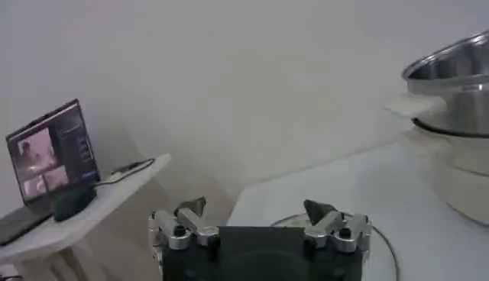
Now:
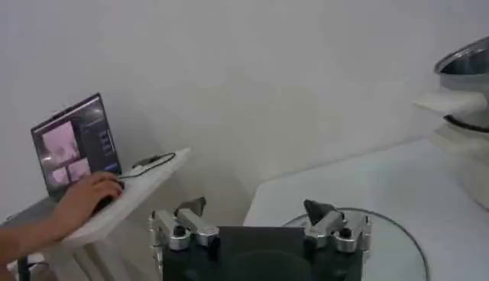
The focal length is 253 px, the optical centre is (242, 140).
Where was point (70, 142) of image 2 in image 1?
[47, 149]
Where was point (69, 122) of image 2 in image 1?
[46, 129]
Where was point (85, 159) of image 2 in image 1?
[63, 166]
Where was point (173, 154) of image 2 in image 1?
[152, 160]
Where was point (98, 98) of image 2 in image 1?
[77, 104]
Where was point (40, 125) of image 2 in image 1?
[16, 132]
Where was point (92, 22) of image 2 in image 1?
[70, 27]
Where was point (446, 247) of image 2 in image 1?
[416, 247]
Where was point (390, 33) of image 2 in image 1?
[365, 40]
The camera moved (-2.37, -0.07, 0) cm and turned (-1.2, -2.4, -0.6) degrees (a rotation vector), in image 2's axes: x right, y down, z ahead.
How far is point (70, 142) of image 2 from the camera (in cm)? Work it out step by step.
Match in image 1: (47, 149)
Lens distortion: small
Without the rotation = (47, 149) rotated by (1.2, 2.4, 0.6) degrees = (63, 142)
Shift in x = 63 − 70 = -7 px, too small to triangulate
Depth ≈ 80.7 cm
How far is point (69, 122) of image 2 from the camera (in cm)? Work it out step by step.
Match in image 1: (46, 129)
Lens distortion: small
Without the rotation = (46, 129) rotated by (1.2, 2.4, 0.6) degrees = (62, 122)
Shift in x = 62 − 69 = -7 px, too small to triangulate
Depth ≈ 79.9 cm
